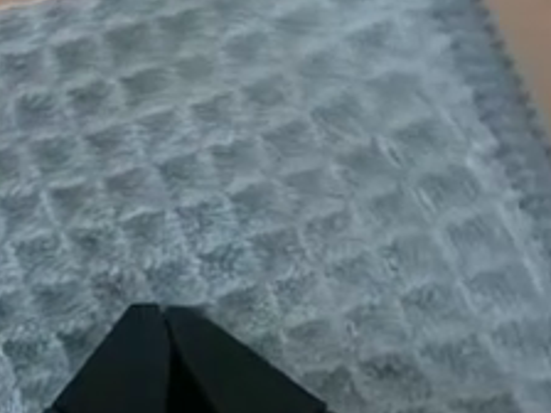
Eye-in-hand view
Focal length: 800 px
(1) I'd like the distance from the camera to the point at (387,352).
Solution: 4.5 inches
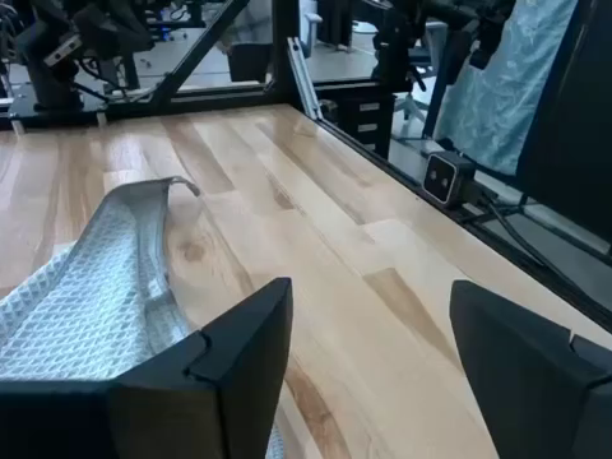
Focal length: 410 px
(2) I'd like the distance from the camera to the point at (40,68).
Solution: 23.3 inches
